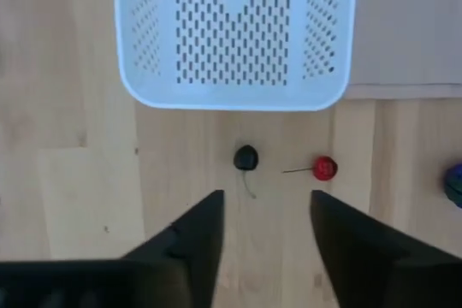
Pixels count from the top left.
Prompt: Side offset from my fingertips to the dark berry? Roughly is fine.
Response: 1 centimeter to the left or so.

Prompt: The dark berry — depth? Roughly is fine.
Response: The camera is 26 centimeters from the dark berry.

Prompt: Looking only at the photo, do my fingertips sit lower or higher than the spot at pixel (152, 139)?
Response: In the photo, the fingertips appear lower than the spot at pixel (152, 139).

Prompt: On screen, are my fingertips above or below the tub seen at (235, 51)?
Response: The fingertips appear below the tub seen at (235, 51) in the picture.

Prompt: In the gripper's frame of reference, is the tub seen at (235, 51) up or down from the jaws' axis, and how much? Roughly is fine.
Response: Should be 6 centimeters up.

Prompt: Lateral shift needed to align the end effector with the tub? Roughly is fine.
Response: It comes to 2 centimeters to the left.

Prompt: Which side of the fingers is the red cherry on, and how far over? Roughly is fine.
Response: Something like 6 centimeters to the right.

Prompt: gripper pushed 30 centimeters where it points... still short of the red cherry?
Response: No.

